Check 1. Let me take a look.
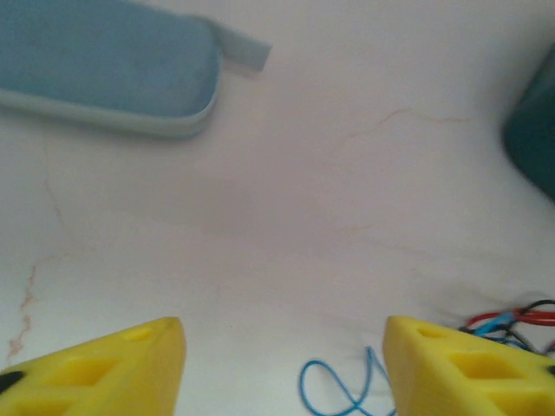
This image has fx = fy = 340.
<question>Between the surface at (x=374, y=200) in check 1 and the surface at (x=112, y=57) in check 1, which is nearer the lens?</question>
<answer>the surface at (x=112, y=57) in check 1</answer>
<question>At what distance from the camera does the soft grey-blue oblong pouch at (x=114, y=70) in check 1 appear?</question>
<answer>roughly 7.4 in</answer>
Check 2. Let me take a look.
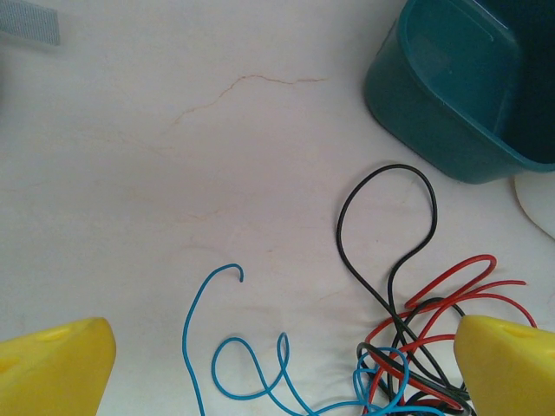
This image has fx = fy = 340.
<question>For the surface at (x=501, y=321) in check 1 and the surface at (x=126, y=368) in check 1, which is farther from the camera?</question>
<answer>the surface at (x=501, y=321) in check 1</answer>
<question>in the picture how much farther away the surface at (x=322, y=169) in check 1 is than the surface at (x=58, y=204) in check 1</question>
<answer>roughly 1.9 in</answer>
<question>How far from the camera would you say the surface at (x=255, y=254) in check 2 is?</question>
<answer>roughly 8.5 in</answer>
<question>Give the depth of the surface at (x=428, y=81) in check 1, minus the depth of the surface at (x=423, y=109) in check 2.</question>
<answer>2.6 in</answer>
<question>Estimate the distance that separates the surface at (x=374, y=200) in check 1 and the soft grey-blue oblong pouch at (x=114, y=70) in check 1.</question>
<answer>roughly 7.3 in</answer>
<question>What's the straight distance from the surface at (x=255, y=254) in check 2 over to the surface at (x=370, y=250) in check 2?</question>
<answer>roughly 3.3 in</answer>
